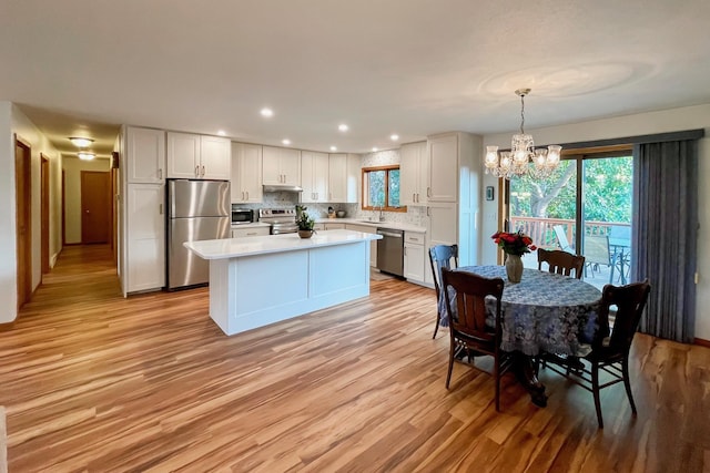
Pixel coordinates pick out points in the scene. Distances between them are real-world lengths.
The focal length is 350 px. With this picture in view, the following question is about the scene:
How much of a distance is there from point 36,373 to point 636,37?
185 inches

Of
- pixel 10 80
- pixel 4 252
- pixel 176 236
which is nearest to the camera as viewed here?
pixel 10 80

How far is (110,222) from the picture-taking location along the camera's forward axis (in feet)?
31.6

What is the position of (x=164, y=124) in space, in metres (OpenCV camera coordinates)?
(-2.47, -1.45, 4.56)

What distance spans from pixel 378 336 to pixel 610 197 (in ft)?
10.5

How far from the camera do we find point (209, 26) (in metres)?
1.96

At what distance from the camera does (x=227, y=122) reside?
14.4 feet

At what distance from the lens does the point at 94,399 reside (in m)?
2.40

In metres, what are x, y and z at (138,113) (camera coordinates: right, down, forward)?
(-2.44, -1.39, 3.96)

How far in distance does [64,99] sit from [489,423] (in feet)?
15.1

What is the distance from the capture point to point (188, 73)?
2678 mm

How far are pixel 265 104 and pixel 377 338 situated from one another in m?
2.59

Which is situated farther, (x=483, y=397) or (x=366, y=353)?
(x=366, y=353)

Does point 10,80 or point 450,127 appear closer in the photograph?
point 10,80

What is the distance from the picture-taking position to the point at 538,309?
2.28m

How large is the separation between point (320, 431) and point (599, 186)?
13.8 ft

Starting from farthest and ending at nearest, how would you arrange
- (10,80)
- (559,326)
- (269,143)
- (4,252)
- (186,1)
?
1. (269,143)
2. (4,252)
3. (10,80)
4. (559,326)
5. (186,1)

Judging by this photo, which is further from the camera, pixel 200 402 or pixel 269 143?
pixel 269 143

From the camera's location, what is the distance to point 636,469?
183 cm

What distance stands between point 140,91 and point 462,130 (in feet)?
12.2

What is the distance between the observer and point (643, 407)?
2.38m

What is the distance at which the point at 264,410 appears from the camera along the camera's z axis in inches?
91.0

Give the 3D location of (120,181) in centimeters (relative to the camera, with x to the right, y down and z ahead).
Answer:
(-342, -81, 513)
